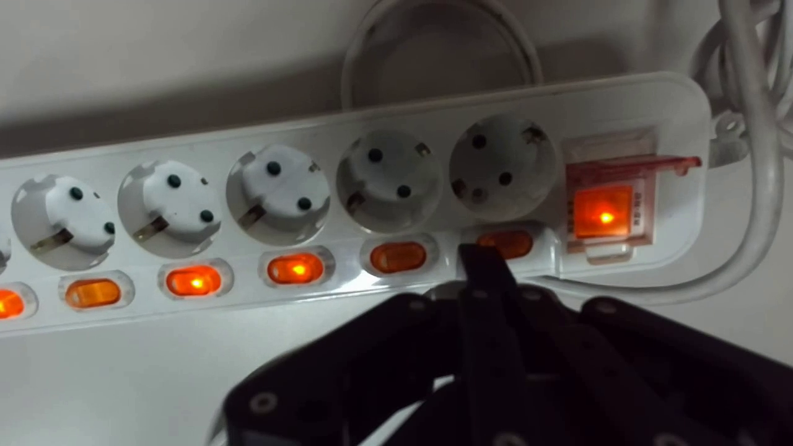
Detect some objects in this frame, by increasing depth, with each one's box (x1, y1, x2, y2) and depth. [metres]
1. white power cable: [531, 0, 784, 305]; 0.153 m
2. white power strip: [0, 73, 710, 334]; 0.186 m
3. white power cable: [341, 0, 543, 110]; 0.198 m

